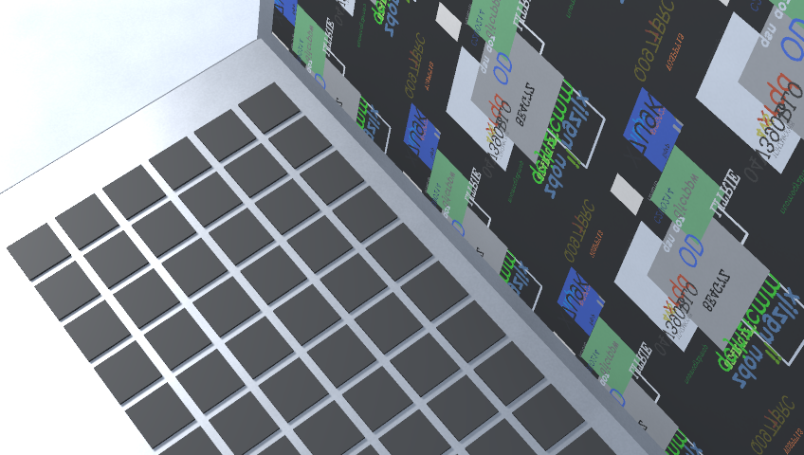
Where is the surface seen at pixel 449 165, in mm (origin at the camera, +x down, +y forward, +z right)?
(-20, 443, 15)

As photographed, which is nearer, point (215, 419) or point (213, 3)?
point (215, 419)

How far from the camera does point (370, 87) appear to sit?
0.46 m

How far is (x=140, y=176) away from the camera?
48.0 centimetres

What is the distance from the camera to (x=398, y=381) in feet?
1.44

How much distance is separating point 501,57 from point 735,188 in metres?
0.09

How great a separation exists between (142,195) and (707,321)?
20.4 cm

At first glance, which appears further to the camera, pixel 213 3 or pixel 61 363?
pixel 213 3

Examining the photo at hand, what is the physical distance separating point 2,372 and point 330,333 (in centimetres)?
10.6

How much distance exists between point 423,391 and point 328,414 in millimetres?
31

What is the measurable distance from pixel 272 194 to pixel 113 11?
0.12 meters

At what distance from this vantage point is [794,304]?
0.34 m

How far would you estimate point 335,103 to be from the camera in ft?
1.60

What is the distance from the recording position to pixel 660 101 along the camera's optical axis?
350mm

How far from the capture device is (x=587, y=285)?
0.41 meters

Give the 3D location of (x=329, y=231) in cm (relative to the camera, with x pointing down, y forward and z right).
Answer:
(0.1, 46.7, -2.4)

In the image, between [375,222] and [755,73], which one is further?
[375,222]

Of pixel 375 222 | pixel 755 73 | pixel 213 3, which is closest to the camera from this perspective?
pixel 755 73

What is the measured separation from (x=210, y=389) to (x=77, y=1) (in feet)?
0.60

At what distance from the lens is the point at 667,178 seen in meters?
0.36

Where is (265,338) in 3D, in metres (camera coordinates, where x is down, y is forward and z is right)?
(0.036, 0.447, -0.044)

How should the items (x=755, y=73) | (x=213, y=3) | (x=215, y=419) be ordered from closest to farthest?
(x=755, y=73) < (x=215, y=419) < (x=213, y=3)

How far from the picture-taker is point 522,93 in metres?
0.40
